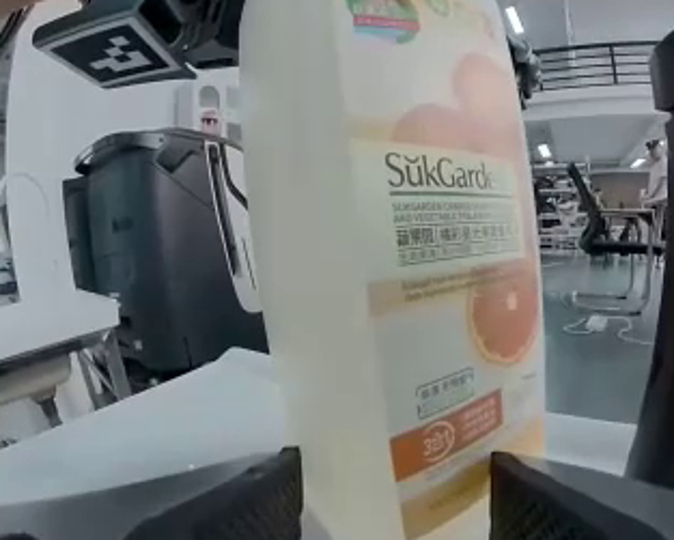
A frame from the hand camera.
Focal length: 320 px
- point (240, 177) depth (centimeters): 151
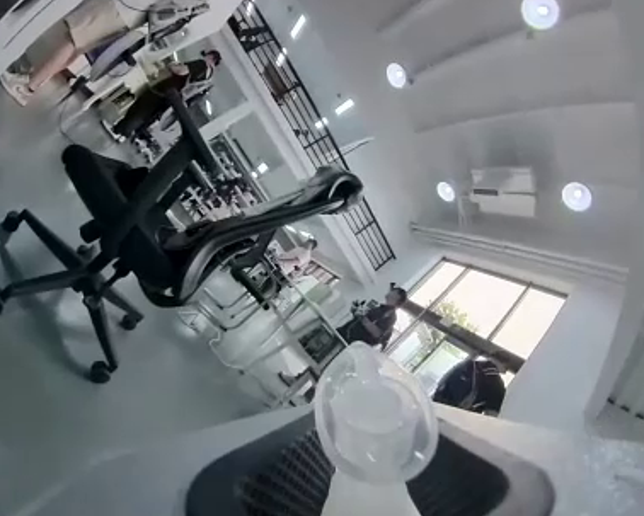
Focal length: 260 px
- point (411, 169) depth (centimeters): 704
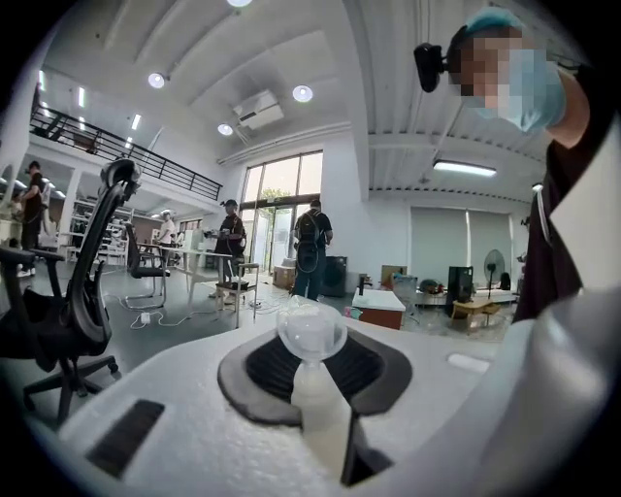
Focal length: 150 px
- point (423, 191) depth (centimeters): 314
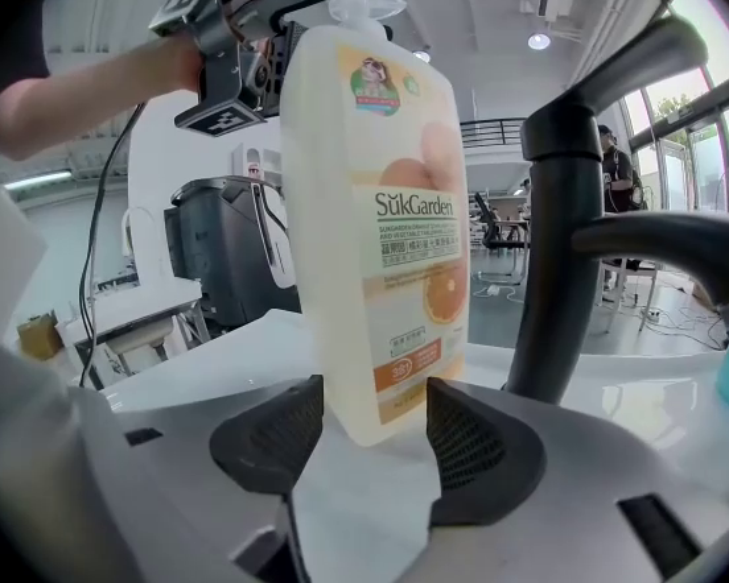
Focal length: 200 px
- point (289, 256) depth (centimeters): 153
